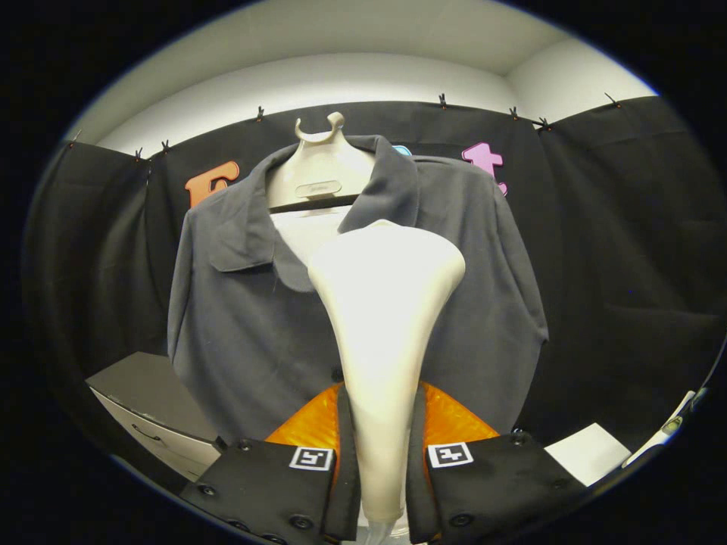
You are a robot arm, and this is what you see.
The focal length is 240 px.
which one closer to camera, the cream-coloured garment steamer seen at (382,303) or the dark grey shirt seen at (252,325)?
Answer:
the cream-coloured garment steamer
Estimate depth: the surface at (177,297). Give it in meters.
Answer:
0.237 meters
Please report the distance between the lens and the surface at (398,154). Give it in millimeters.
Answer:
242 millimeters
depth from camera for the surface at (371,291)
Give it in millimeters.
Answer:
135 millimeters
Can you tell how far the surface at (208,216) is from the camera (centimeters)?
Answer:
26.2 centimeters
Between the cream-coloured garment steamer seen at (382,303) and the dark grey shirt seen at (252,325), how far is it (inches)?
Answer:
7.1 inches
